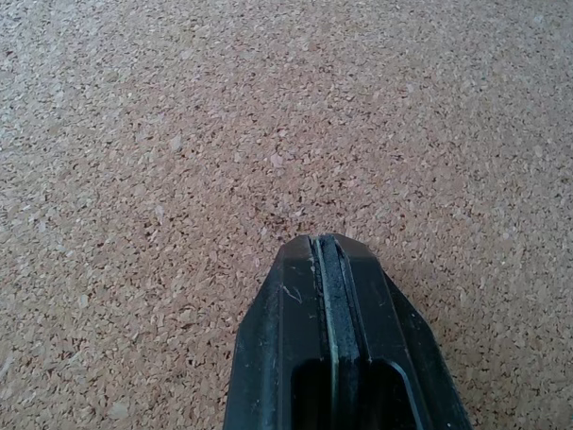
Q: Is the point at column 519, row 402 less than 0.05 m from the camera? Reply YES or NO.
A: NO
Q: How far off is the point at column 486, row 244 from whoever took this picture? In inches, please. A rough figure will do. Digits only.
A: 4
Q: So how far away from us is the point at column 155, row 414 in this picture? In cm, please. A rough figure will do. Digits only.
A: 9
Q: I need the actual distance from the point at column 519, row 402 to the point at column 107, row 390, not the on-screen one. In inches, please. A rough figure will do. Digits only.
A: 4
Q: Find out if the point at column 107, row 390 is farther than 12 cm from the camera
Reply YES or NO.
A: NO
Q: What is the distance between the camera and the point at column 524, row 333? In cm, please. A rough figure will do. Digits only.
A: 10
